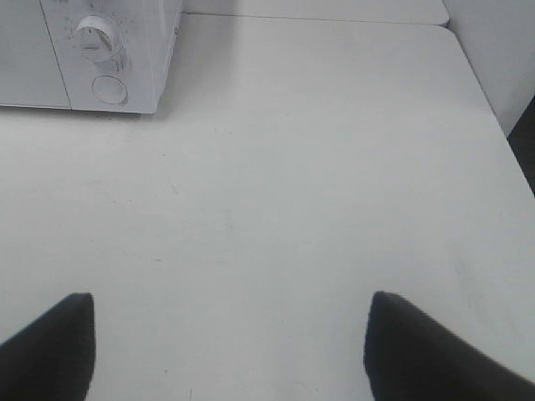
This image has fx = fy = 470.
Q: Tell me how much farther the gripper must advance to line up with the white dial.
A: 355mm
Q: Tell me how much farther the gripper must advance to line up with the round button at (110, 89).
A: 405mm
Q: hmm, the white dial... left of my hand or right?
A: Left
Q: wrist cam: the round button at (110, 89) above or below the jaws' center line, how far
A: 8mm up
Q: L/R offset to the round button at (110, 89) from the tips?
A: 119mm to the left
